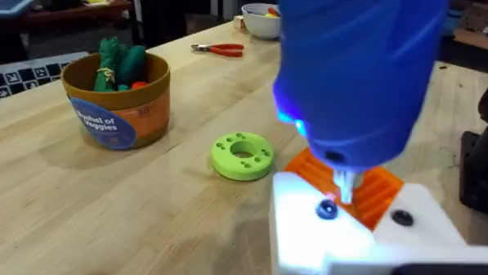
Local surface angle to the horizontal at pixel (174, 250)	0°
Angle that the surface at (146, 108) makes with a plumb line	5°
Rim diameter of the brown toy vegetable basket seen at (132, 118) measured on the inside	125 millimetres
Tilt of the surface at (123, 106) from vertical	3°
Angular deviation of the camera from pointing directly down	54°
